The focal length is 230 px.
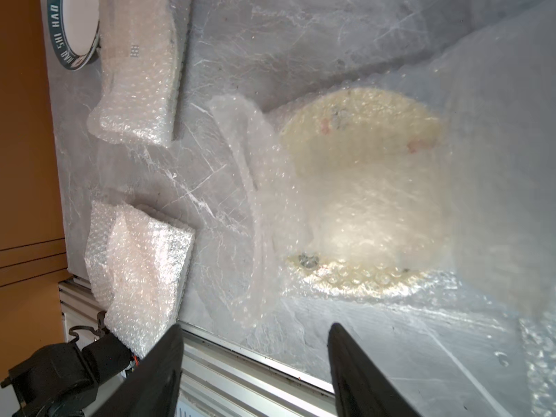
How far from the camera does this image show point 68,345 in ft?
1.077

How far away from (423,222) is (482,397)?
0.409 ft

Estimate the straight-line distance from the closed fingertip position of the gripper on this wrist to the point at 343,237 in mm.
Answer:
143

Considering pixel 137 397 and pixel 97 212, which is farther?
pixel 97 212

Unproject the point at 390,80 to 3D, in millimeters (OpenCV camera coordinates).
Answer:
(86, -92, 189)

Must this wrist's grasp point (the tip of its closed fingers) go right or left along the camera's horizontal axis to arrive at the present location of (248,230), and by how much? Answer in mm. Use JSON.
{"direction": "left", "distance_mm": 26}

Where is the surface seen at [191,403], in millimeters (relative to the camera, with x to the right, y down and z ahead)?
(-129, 270, 339)

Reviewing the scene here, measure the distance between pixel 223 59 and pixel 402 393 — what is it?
34.8 centimetres

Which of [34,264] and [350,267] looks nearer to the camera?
[350,267]

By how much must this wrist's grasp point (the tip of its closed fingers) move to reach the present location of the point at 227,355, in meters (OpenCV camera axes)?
(-0.058, 0.129, 0.207)

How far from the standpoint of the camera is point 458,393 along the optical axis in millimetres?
194

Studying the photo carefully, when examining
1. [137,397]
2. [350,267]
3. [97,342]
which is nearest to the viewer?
[137,397]

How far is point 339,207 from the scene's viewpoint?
217 millimetres

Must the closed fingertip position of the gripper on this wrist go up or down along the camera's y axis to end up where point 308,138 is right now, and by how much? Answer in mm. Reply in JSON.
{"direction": "up", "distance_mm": 110}

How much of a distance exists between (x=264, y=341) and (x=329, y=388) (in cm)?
7.8

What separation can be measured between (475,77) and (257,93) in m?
0.173

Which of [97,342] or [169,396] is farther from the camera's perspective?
[97,342]

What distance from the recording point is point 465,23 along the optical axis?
16.7cm

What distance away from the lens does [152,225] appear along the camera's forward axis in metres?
0.284

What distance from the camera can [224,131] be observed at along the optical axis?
0.873ft

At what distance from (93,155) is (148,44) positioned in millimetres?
261

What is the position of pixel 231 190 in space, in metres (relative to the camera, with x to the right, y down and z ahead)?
(-0.055, -0.019, 0.270)

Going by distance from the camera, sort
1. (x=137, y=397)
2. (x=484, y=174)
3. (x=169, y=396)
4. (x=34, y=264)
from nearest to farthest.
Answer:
(x=137, y=397)
(x=169, y=396)
(x=484, y=174)
(x=34, y=264)

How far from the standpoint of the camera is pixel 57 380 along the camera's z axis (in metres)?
0.283

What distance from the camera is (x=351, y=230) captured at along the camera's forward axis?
21.5 centimetres

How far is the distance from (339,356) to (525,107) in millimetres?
184

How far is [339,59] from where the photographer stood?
20.4 centimetres
